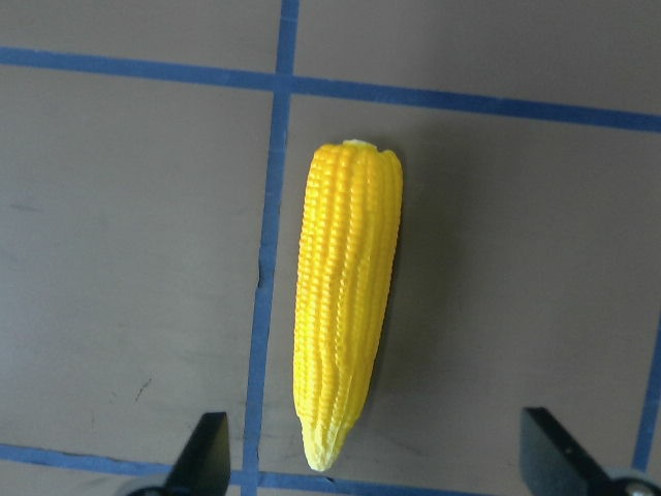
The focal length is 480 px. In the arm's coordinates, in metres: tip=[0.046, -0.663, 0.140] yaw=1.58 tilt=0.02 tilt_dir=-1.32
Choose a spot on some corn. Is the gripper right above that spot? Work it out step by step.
Corn: at (346, 300)
Where the gripper would land: (360, 340)
Offset right in the picture ≈ -0.008 m
Offset up in the picture ≈ 0.022 m
Picture right, in the arm's axes = (cos(yaw), sin(yaw)) = (cos(1.58), sin(1.58)) = (-0.009, 1.000)
Picture up, in the arm's axes = (-sin(yaw), cos(yaw)) = (-1.000, -0.009)
Move = offset right * picture right + offset up * picture up = -0.008 * (-0.009, 1.000) + 0.022 * (-1.000, -0.009) = (-0.022, -0.008) m
Goal = tip + move = (0.046, -0.663) + (-0.022, -0.008) = (0.024, -0.671) m
Distance to move = sqrt((-0.022)^2 + (-0.008)^2) = 0.023 m
Lined up (within 0.02 m)? 0.023 >= 0.02, so no
